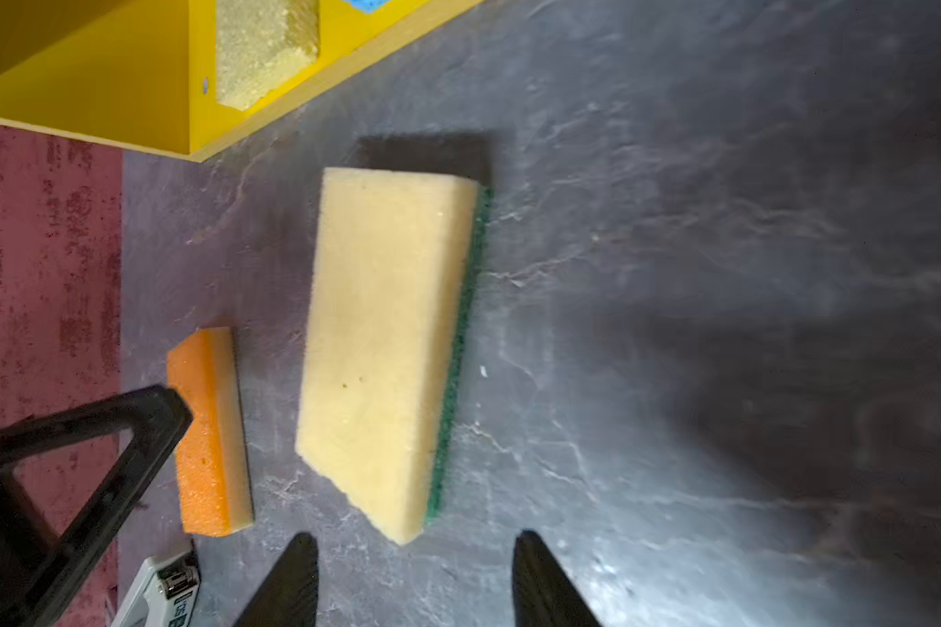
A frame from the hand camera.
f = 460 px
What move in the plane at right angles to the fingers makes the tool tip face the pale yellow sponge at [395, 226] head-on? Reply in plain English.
To center the pale yellow sponge at [395, 226] on the tool axis, the gripper moves 0.5 centimetres left and 4.0 centimetres up.

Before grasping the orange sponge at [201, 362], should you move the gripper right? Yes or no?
no

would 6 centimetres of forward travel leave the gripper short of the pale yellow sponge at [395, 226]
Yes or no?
yes

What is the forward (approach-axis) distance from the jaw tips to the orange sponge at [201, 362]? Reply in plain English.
Ignoring sideways offset, the orange sponge at [201, 362] is ahead of the fingertips along the gripper's axis by 17.7 centimetres.

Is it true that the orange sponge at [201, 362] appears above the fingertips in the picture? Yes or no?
Yes.

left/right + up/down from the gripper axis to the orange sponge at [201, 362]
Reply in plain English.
To center the orange sponge at [201, 362] on the tool axis, the gripper moves 13.1 centimetres left and 7.2 centimetres down.

